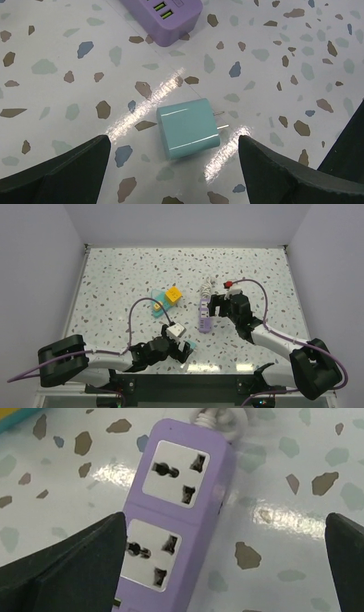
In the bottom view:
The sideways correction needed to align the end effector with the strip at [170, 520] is 1.2 inches left.
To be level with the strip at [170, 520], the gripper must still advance 1.3 inches.
